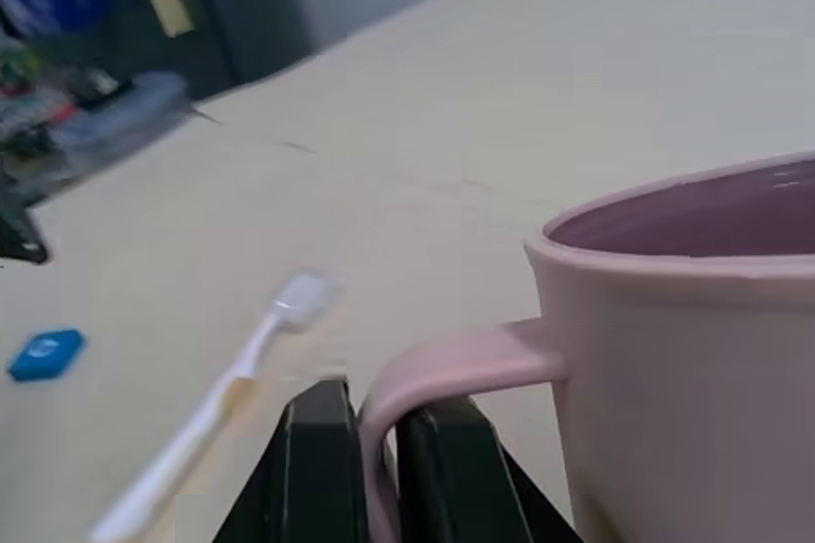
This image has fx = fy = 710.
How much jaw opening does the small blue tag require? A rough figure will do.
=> Roughly 4cm.
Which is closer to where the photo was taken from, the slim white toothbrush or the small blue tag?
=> The slim white toothbrush.
